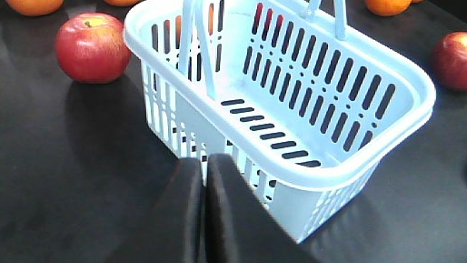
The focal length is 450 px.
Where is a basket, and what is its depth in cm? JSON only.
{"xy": [264, 79], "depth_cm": 58.7}
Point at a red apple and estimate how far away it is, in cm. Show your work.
Position in the image: (93, 54)
Opposite edges: (81, 13), (102, 83)
Size in pixels = sqrt((102 - 81)**2 + (83 - 13)**2) = 73 px
Actual size ~ 9.4 cm
Depth = focal length * actual size / size in pixels = 450 * 9.4 / 73 = 57.9 cm
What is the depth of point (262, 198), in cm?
38.8
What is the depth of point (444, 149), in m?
0.55
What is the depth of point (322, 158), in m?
0.52
